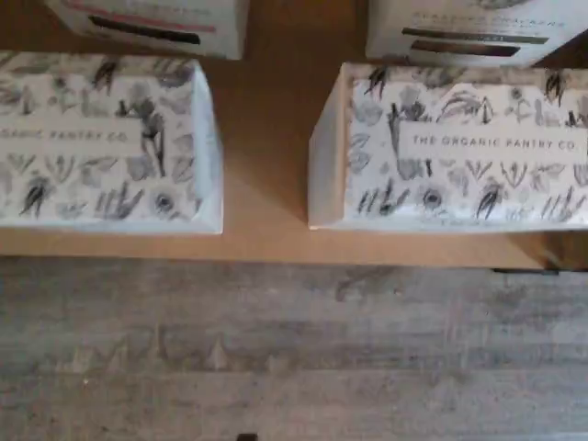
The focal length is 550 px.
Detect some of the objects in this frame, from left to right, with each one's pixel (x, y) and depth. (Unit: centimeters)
- white patterned box: [88, 142], 21.3 cm
- white patterned box: [214, 28], 34.0 cm
- white patterned box: [394, 149], 22.1 cm
- white patterned box: [480, 33], 34.8 cm

